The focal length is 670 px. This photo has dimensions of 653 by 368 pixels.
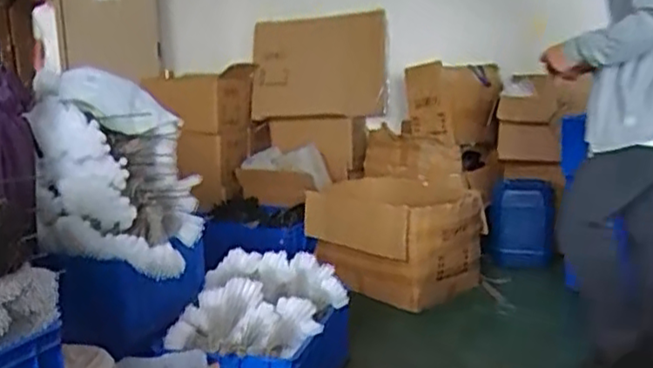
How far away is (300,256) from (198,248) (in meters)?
0.294

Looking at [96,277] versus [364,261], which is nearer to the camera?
[96,277]

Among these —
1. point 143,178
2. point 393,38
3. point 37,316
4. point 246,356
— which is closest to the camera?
point 37,316

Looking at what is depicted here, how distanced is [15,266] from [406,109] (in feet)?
6.032

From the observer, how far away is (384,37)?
270.7 centimetres

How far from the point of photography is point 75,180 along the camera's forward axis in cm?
171.4

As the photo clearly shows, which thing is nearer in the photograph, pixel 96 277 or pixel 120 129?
pixel 96 277

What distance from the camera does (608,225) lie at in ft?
6.073

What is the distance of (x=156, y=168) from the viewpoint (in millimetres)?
1854

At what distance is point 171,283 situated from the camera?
1.833m

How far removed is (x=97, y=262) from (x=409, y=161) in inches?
59.61

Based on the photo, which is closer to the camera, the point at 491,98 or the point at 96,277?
the point at 96,277

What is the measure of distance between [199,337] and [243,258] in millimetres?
265

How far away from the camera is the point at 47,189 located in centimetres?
173.0

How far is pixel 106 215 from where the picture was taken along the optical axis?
171.5 cm

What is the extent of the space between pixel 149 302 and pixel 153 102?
53.3 centimetres

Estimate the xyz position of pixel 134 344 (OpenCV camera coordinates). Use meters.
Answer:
(-0.485, 0.403, 1.702)

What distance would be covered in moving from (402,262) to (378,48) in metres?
0.906

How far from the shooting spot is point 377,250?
2582mm

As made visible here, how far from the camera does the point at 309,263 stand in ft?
6.371

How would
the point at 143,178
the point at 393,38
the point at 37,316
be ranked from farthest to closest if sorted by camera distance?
the point at 393,38 → the point at 143,178 → the point at 37,316

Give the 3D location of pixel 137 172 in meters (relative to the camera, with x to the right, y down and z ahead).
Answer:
(-0.523, -0.032, 1.863)

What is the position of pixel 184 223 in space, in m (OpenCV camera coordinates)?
(-0.397, 0.111, 1.881)
